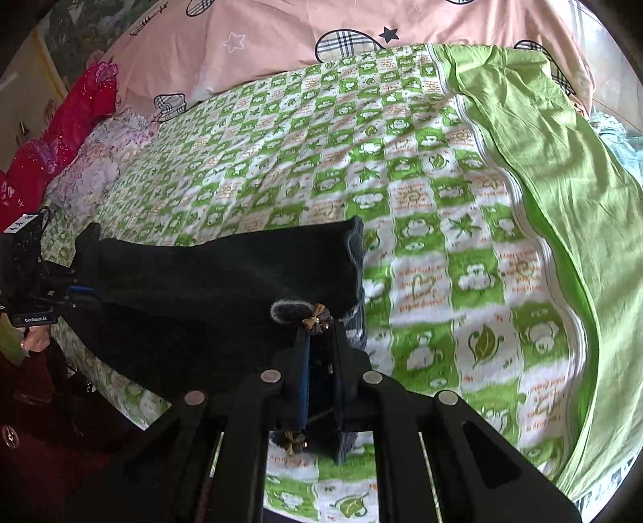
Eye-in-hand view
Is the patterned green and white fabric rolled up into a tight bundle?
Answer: No, it is spread out across the surface.
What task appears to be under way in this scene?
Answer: A dark garment appears to be being folded or arranged on a bed.
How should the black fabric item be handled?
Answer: It should be gripped gently by its edge and laid flat so that it does not crease.
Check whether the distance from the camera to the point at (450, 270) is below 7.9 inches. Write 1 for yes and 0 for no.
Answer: 1
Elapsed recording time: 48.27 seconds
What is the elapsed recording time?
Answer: 48.27 seconds
